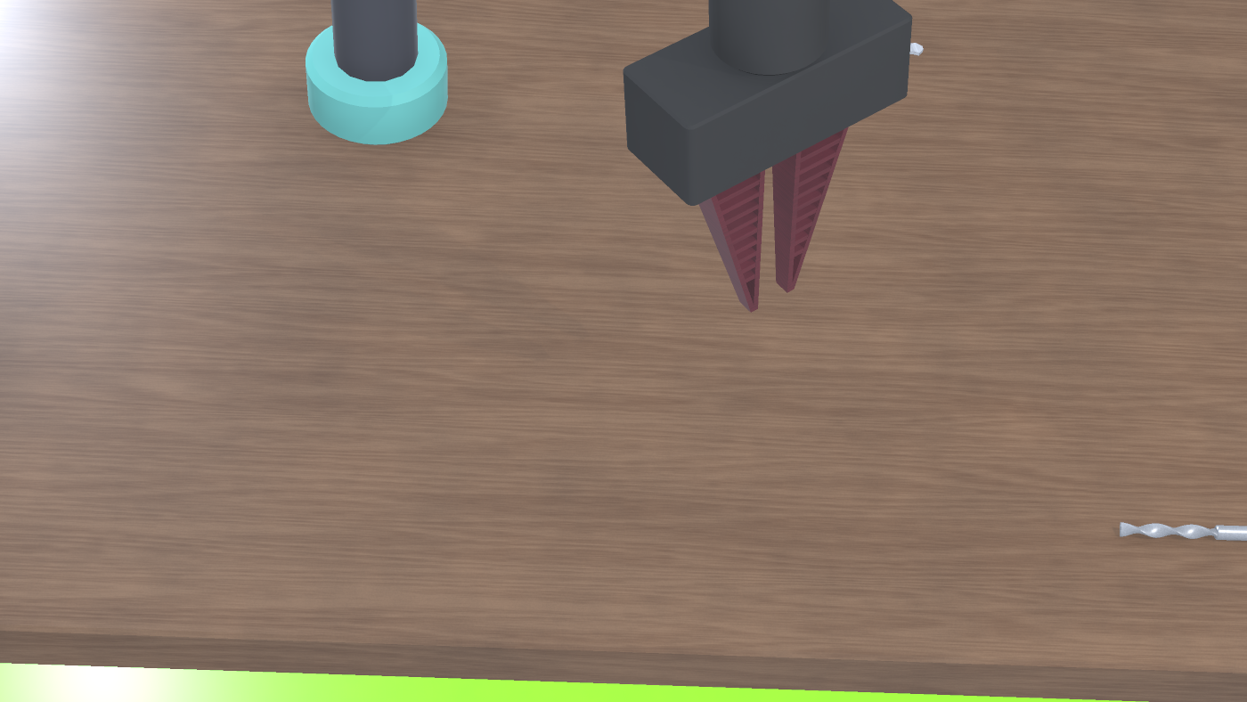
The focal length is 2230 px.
how much farther pixel column 765, row 213 is than pixel column 461, row 557: 16 centimeters
how much farther pixel column 412, row 33 is than pixel column 726, row 261: 19 centimeters
how much farther pixel column 851, row 186 is than pixel column 1192, row 690: 19 centimeters
camera-to-pixel column 325, row 85 distance: 120 centimeters
real distance pixel column 1192, row 690 to pixel column 461, row 557: 34 centimeters
